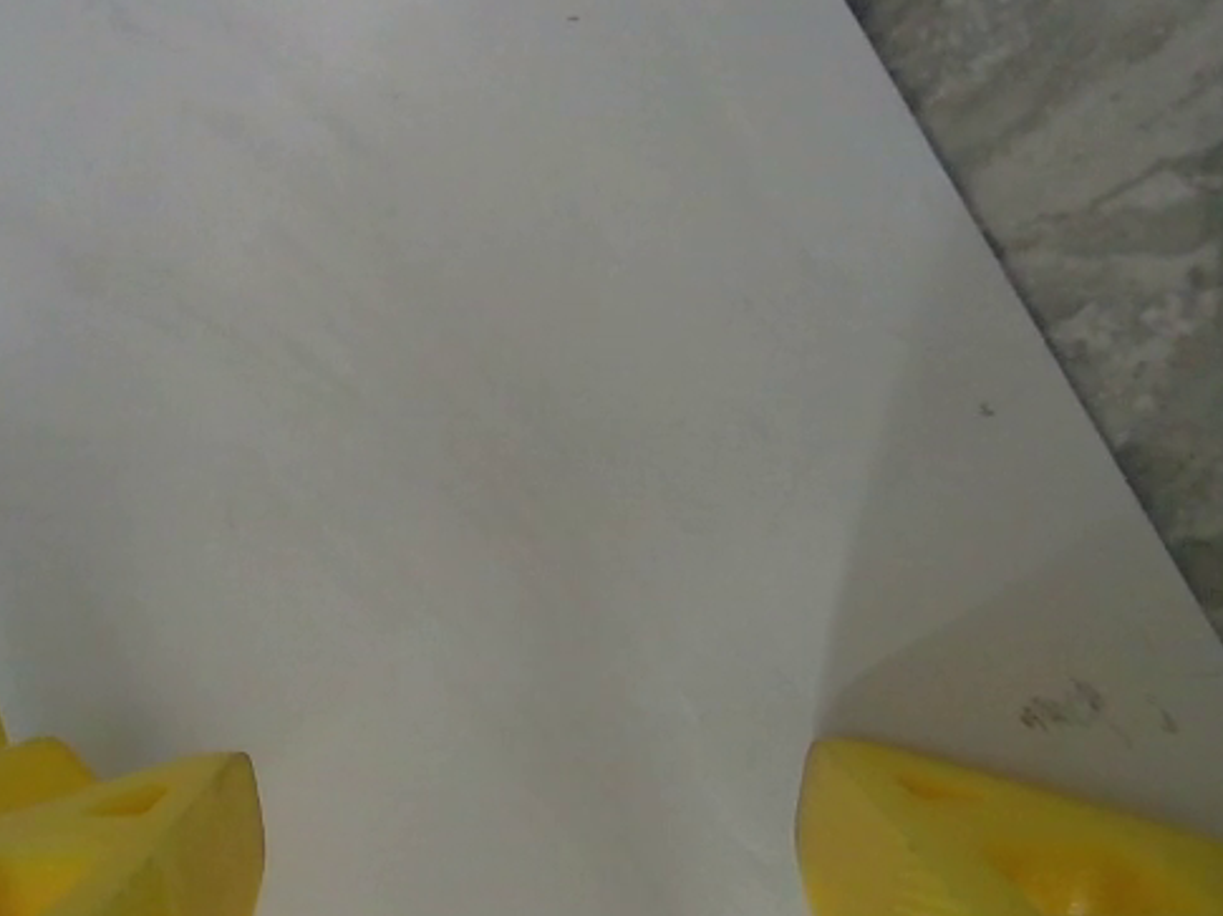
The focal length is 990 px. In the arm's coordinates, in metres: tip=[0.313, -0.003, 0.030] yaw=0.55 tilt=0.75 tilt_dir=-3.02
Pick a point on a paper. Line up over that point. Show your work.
Paper: pixel (422, 319)
Going straight down, the gripper lands at: (640, 724)
Offset right in the image: about -0.030 m
Offset up in the image: about 0.043 m
Image right, in the arm's axes = (cos(yaw), sin(yaw)) = (cos(0.55), sin(0.55)) = (0.853, 0.523)
Image up, in the arm's axes = (-sin(yaw), cos(yaw)) = (-0.523, 0.853)
Move = offset right * image right + offset up * image up = -0.030 * (0.853, 0.523) + 0.043 * (-0.523, 0.853) = (-0.048, 0.021) m
New position = tip + move = (0.313, -0.003) + (-0.048, 0.021) = (0.265, 0.018) m
Length of the move = sqrt((-0.048)^2 + 0.021^2) = 0.052 m
Lined up before the move (within 0.02 m)? 0.052 >= 0.02, so no
